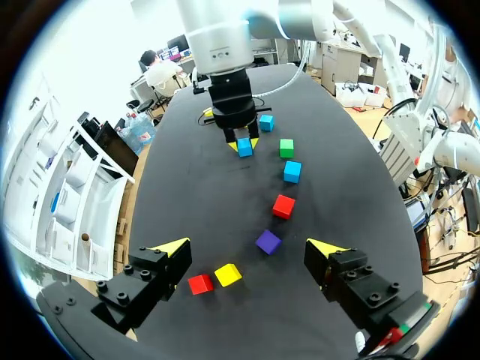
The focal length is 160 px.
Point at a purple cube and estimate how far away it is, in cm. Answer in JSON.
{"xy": [268, 241], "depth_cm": 23.6}
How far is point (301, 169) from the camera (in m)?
0.326
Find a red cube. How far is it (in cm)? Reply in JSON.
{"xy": [200, 283], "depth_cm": 21.5}
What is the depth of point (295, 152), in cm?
35.3
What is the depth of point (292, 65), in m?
0.663
